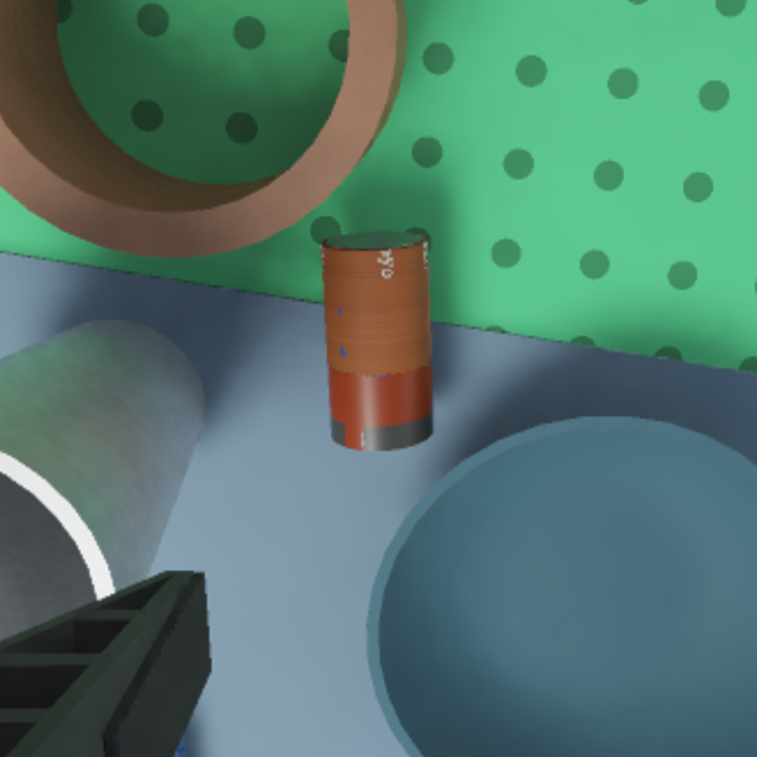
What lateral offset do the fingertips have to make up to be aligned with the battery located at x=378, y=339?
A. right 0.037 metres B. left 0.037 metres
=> B. left 0.037 metres
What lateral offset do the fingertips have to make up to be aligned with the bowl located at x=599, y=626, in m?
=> right 0.020 metres
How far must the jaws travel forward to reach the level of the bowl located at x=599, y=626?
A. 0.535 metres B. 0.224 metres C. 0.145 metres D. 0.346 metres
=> C. 0.145 metres
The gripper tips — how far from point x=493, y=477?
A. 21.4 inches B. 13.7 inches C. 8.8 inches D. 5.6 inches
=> D. 5.6 inches
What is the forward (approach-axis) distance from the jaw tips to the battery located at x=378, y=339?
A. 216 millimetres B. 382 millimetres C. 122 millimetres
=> C. 122 millimetres
